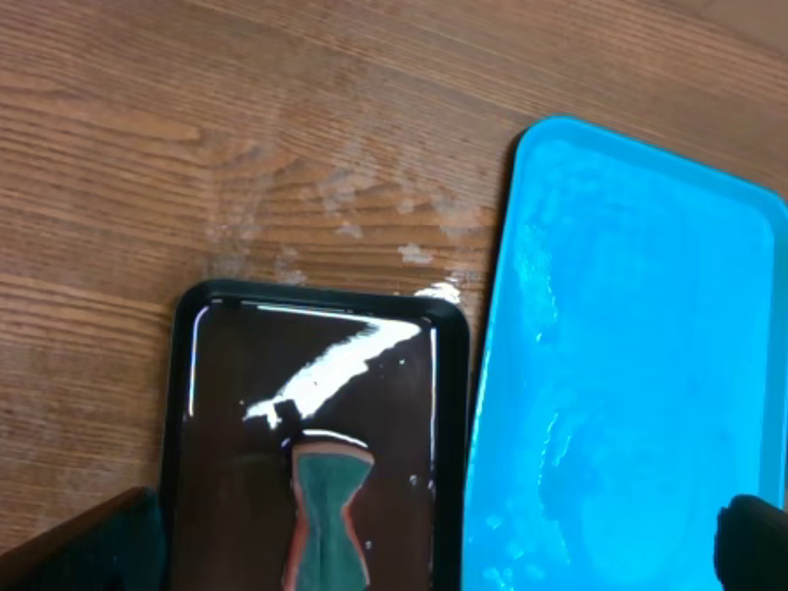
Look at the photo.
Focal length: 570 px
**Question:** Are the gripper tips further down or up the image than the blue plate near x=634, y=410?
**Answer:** Down.

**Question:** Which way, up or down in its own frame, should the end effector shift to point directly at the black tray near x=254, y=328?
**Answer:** Down.

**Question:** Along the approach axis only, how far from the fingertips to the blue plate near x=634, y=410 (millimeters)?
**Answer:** About 322mm.

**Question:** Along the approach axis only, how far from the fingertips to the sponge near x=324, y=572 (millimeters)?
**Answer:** About 176mm.

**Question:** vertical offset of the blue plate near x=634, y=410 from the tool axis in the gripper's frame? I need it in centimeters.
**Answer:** 20.6cm down.

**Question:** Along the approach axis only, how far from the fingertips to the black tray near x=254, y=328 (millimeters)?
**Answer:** About 266mm.

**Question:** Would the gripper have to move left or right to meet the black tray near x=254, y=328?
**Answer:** Left.

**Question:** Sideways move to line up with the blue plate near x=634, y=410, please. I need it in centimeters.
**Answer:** 16.0cm to the right.

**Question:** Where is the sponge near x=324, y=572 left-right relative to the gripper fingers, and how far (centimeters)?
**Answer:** 7.2cm to the left.

